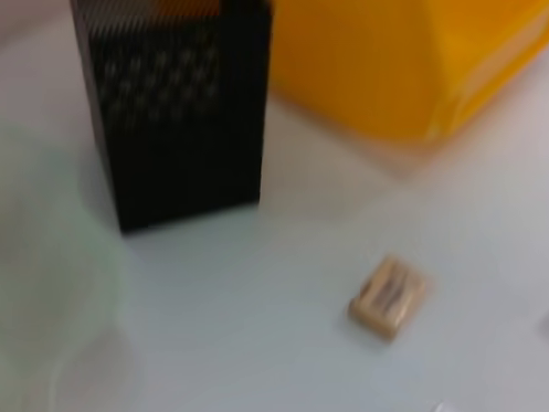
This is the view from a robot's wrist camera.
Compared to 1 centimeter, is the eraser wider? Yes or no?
Yes.
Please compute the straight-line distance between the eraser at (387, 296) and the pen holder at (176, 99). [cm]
12 centimeters.
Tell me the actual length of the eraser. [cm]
3 centimeters.
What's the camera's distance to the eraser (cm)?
28 centimeters.
